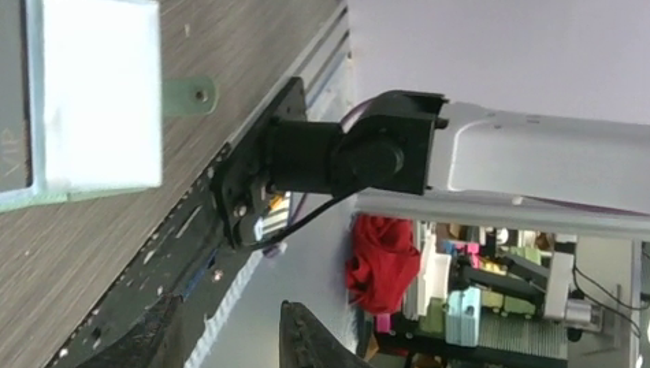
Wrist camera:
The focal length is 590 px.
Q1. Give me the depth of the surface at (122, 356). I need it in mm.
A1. 93 mm.

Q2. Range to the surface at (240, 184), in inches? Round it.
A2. 19 in.

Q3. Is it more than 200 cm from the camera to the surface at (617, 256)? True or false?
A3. False.

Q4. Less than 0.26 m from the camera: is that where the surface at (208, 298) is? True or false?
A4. False.

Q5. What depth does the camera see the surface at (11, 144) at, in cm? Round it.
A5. 23 cm.

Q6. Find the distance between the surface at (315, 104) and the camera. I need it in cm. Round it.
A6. 66 cm.

